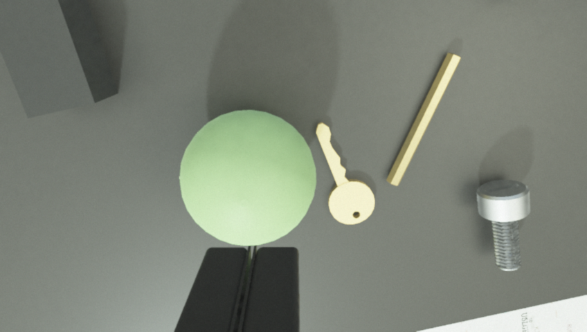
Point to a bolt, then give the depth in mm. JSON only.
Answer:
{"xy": [505, 214], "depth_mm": 203}

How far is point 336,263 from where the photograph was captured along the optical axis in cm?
23.3

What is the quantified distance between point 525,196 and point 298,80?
116 mm

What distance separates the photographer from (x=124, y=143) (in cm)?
20.9

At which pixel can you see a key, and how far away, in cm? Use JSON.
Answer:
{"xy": [345, 189], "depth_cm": 21.6}

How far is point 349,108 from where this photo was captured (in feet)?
0.682

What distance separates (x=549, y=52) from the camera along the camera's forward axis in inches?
8.01

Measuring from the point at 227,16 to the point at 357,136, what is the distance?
0.266ft

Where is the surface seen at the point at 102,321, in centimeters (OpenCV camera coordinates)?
(-10.3, 8.4, 23.8)

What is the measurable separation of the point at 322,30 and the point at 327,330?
16.0 centimetres

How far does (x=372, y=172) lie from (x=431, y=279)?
7.1 cm

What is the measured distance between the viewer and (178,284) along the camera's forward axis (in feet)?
0.764

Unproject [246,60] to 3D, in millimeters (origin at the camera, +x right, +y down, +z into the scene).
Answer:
(-21, -48, 200)

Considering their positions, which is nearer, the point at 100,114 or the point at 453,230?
the point at 100,114

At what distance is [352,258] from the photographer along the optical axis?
0.232m

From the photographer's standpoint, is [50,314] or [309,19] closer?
[309,19]

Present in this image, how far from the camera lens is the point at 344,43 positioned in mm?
199

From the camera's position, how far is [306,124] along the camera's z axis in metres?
0.209

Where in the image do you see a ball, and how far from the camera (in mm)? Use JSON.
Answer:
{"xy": [248, 178], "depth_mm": 158}

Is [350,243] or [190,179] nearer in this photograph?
[190,179]
